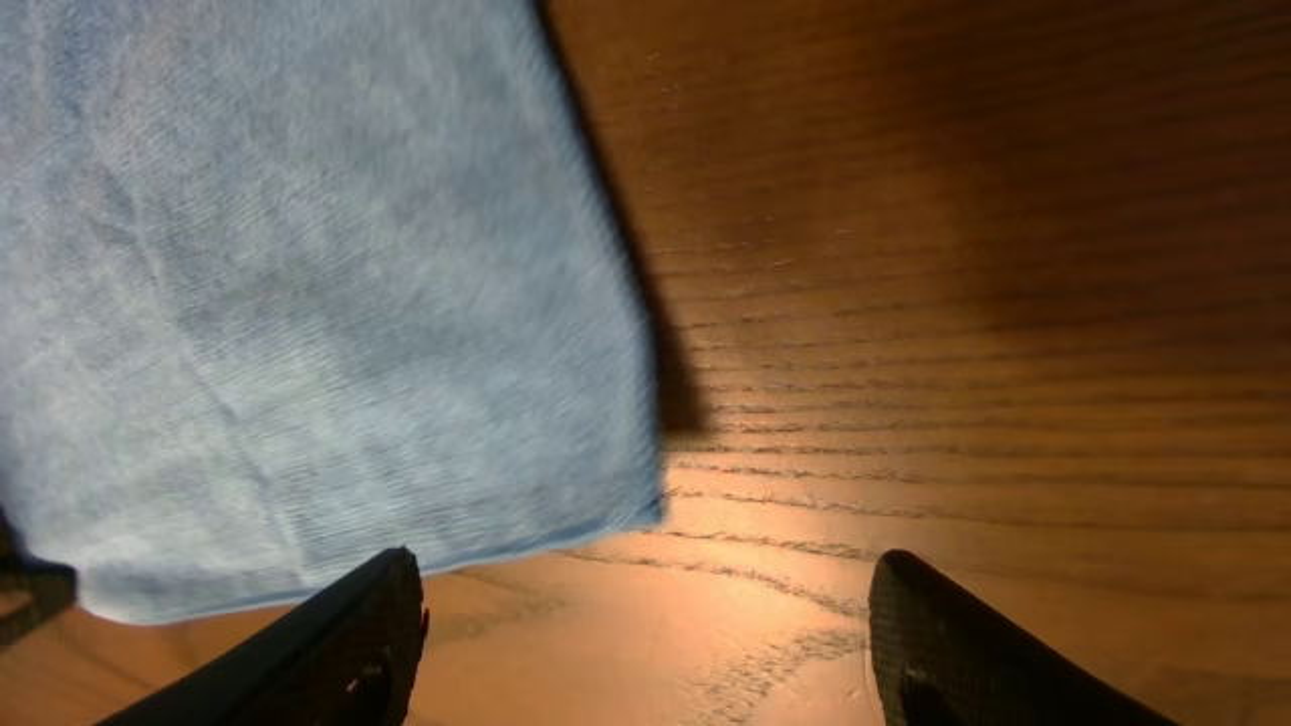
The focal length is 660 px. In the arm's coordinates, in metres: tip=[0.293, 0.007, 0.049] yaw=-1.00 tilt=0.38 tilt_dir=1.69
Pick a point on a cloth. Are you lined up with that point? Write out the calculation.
Cloth: at (329, 364)
Where the gripper would land: (731, 444)
Offset right in the image ≈ -0.119 m
Offset up in the image ≈ 0.007 m
Image right, in the arm's axes = (cos(yaw), sin(yaw)) = (cos(-1.00), sin(-1.00)) = (0.540, -0.841)
Image up, in the arm's axes = (-sin(yaw), cos(yaw)) = (0.841, 0.540)
Move = offset right · image right + offset up · image up = -0.119 · (0.540, -0.841) + 0.007 · (0.841, 0.540) = (-0.058, 0.104) m
Goal = tip + move = (0.293, 0.007) + (-0.058, 0.104) = (0.235, 0.111) m
Length of the move = √((-0.058)² + 0.104²) = 0.119 m
Lined up (within 0.02 m)? 0.119 ≥ 0.02, so no
